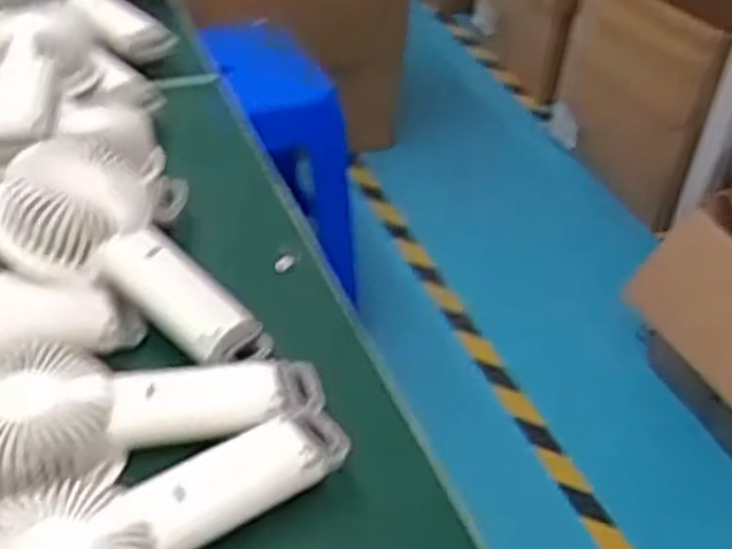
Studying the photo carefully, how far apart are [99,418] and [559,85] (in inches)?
74.75

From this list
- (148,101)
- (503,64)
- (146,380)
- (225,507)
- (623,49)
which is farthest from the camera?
(503,64)

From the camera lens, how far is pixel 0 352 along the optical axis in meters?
0.465

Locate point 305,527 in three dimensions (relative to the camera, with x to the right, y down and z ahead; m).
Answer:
(-0.029, 0.123, 0.443)

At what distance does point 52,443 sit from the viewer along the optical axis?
1.410 feet

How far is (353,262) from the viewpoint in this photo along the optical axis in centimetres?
182.2

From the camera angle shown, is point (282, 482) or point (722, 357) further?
point (722, 357)

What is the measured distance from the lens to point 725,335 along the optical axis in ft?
4.054

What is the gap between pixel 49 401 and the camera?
17.53 inches

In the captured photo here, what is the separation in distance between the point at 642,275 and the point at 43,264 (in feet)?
3.250

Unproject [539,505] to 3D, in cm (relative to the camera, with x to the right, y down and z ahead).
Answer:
(35.4, 47.2, 184.3)

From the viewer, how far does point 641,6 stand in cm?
157.3

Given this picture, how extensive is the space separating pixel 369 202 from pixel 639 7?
635mm

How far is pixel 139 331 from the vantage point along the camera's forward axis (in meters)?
0.522

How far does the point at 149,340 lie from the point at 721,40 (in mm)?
1370

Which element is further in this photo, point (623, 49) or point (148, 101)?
point (623, 49)

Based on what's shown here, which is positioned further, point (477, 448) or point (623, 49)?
point (477, 448)

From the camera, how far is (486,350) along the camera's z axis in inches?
62.25

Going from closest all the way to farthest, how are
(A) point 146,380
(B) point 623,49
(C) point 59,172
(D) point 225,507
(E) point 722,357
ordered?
(D) point 225,507 → (A) point 146,380 → (C) point 59,172 → (E) point 722,357 → (B) point 623,49

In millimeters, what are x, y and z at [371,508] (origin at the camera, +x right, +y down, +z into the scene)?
(3, 117, 458)

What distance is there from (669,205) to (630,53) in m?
0.405

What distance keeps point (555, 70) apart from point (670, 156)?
465 millimetres

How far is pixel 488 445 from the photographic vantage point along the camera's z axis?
1.891 m
